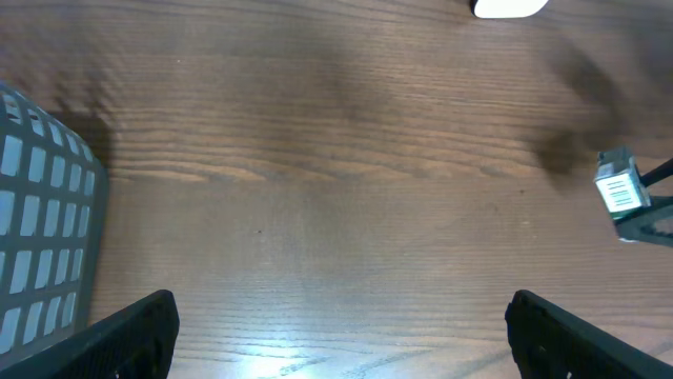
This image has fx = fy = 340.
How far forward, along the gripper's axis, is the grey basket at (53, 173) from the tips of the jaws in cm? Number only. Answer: 15.7
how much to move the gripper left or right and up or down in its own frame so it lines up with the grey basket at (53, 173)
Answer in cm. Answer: left by 21.0; down by 2.5
